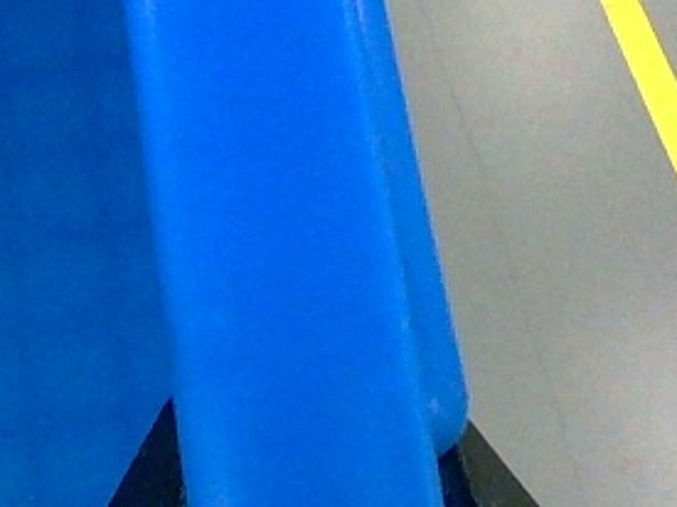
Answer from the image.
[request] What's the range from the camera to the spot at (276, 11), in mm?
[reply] The camera is separated from the spot at (276, 11) by 70 mm.
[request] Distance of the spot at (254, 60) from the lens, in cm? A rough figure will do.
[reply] From the viewpoint of this photo, the spot at (254, 60) is 7 cm away.
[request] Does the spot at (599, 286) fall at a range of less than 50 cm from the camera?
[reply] No.
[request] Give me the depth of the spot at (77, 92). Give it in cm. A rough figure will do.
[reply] In camera coordinates, the spot at (77, 92) has a depth of 23 cm.
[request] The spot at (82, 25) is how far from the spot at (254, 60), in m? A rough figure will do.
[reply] The 3D distance between the spot at (254, 60) and the spot at (82, 25) comes to 0.18 m.
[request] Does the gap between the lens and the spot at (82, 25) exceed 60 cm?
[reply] No.
